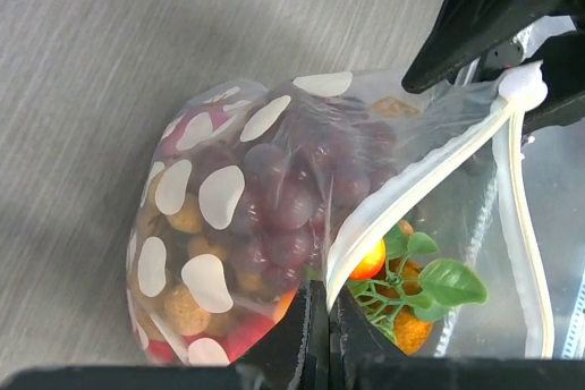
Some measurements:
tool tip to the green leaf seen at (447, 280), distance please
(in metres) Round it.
0.09
